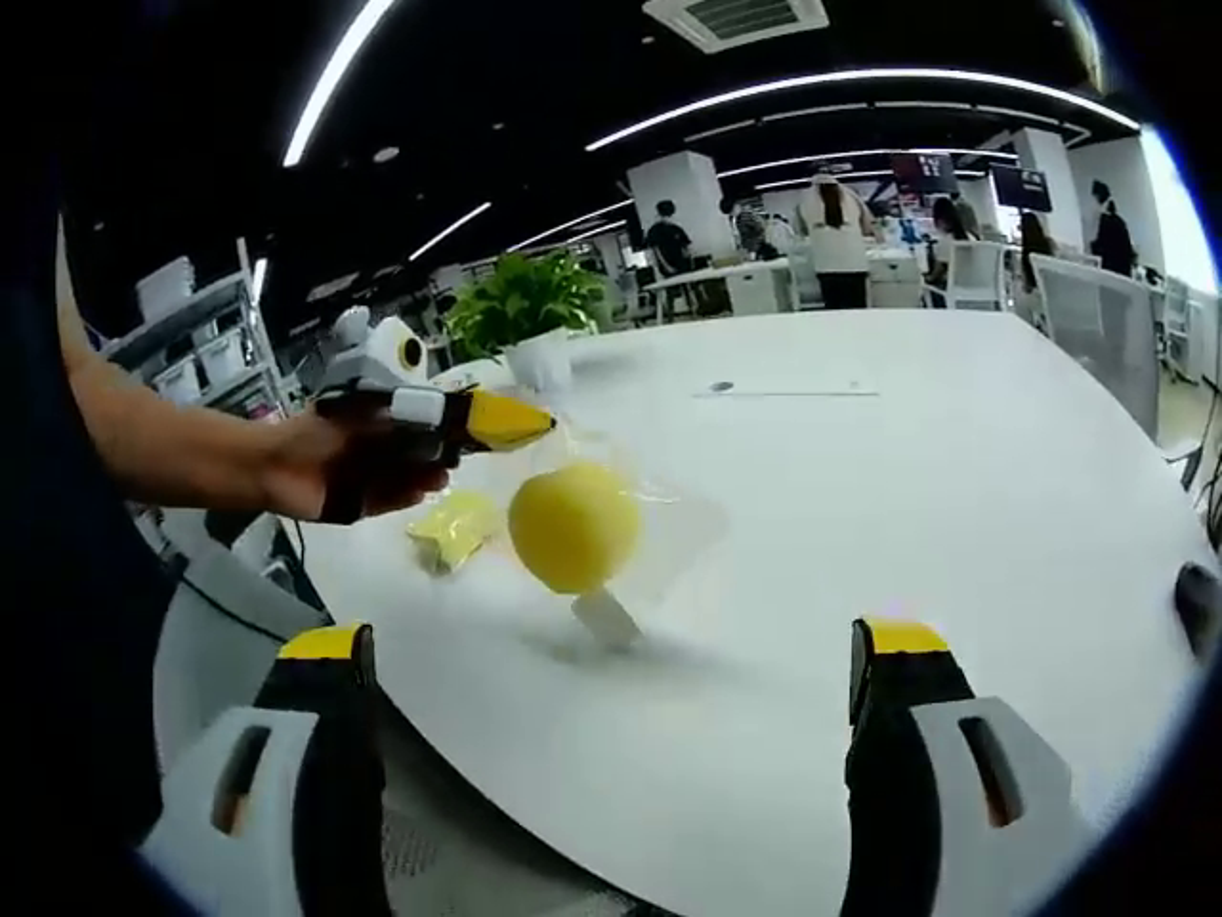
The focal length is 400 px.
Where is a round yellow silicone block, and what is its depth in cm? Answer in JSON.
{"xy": [575, 516], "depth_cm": 21.5}
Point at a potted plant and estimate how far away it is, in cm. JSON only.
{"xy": [520, 314], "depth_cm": 81.8}
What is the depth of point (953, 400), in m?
0.420
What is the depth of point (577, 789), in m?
0.156
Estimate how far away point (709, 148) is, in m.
4.256
